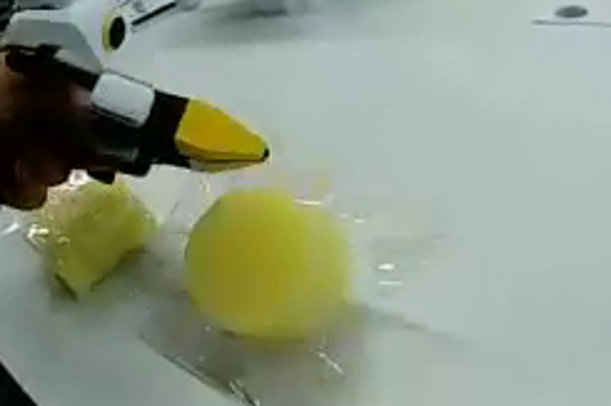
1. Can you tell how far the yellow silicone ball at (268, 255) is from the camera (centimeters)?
25.7
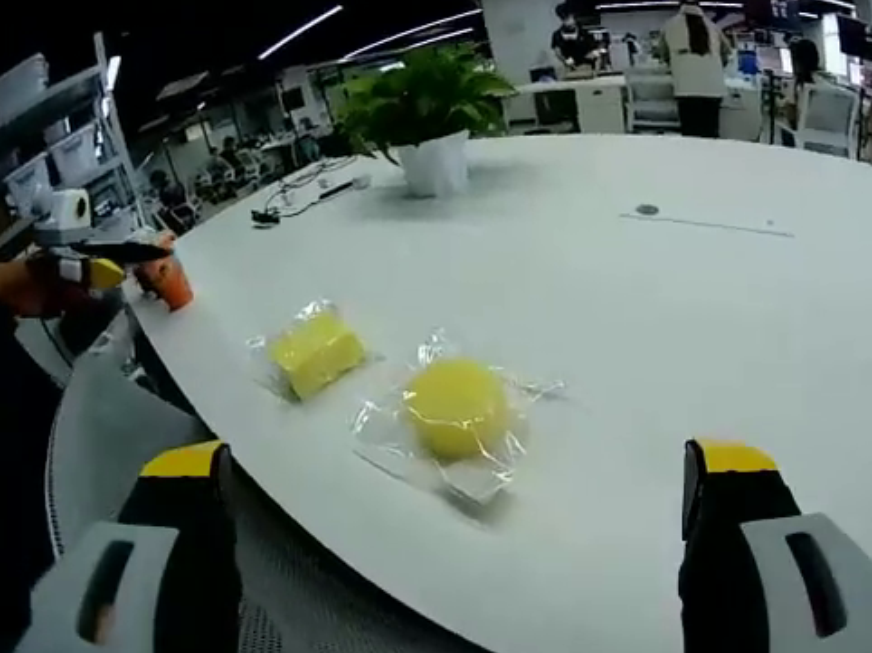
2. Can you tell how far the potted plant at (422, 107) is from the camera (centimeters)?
67.2
